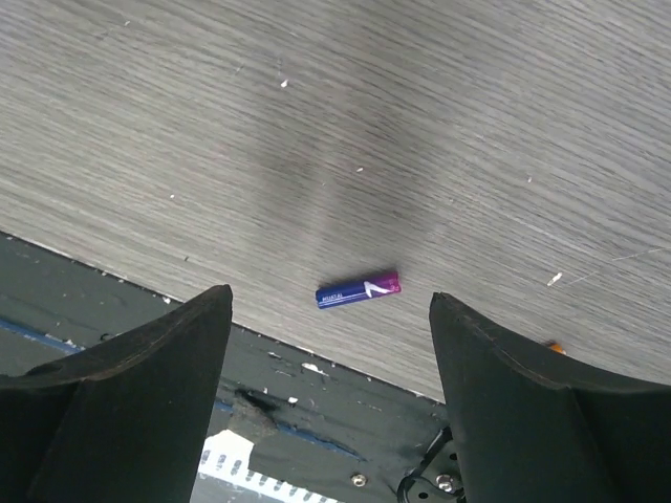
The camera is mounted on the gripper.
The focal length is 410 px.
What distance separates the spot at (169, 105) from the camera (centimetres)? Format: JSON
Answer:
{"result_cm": 18.3}
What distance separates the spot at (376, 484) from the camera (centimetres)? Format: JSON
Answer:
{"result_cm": 26.9}
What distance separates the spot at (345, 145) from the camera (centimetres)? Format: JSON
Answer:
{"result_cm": 18.4}
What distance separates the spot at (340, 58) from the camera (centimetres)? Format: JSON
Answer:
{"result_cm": 16.9}
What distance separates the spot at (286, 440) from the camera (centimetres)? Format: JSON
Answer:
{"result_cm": 25.8}
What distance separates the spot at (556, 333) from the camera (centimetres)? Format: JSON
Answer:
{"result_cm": 21.5}
